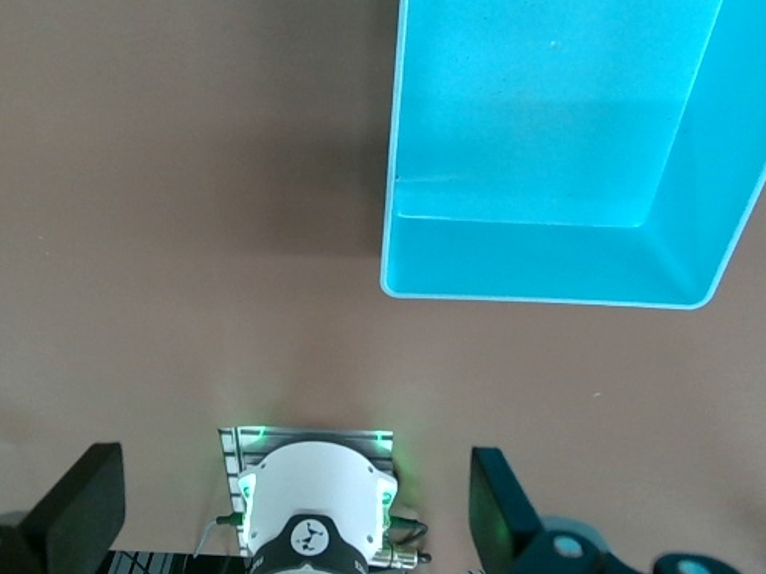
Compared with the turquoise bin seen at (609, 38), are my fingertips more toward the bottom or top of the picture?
bottom
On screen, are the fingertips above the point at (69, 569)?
yes
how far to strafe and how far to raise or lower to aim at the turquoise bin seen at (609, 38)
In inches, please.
right: 8.1, up: 7.0
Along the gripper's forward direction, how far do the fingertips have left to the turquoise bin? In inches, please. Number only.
10.9
